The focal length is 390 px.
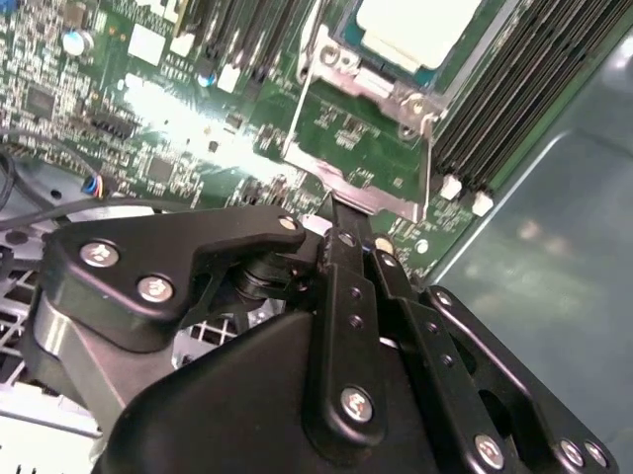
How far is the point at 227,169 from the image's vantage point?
20.1cm

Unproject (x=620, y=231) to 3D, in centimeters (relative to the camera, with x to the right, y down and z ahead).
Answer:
(11.6, -0.1, 14.6)

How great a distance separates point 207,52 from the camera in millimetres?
158

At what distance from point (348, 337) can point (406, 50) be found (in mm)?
139

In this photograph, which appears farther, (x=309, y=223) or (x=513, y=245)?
(x=513, y=245)

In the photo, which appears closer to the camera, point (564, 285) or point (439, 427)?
point (439, 427)

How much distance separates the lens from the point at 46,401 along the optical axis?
0.169m

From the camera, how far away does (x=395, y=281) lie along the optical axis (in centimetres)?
12.0

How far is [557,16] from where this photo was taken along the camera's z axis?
0.170 m

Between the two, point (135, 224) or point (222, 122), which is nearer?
point (135, 224)

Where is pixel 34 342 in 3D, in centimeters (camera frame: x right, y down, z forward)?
(-5.4, 2.1, 7.5)

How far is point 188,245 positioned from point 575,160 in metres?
0.177

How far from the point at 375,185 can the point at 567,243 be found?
0.303 feet

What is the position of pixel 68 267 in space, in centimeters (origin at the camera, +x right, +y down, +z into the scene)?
(-4.1, 0.6, 6.5)

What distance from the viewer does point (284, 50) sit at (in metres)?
0.173

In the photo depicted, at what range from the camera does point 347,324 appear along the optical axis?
8.2 cm

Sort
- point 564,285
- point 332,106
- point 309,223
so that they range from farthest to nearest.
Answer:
1. point 332,106
2. point 564,285
3. point 309,223

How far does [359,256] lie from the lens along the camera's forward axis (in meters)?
0.122

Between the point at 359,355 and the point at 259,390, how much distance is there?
0.020 meters

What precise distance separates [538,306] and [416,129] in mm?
98

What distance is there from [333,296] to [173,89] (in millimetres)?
140

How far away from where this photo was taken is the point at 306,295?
0.360 ft

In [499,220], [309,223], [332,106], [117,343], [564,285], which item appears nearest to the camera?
[117,343]
